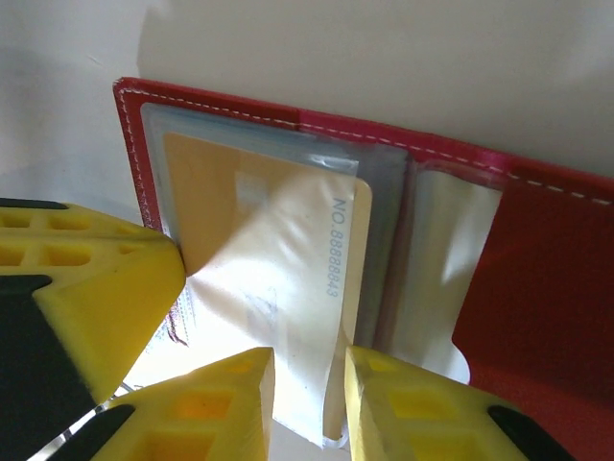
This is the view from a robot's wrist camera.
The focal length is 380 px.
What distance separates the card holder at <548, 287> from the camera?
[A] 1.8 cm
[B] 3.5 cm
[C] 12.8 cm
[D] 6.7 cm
[D]
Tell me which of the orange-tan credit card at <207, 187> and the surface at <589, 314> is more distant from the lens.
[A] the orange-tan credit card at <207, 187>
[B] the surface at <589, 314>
[A]
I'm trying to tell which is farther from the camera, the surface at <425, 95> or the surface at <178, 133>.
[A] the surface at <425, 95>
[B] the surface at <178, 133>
[B]
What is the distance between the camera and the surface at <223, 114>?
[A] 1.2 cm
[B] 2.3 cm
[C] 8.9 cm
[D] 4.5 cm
[C]
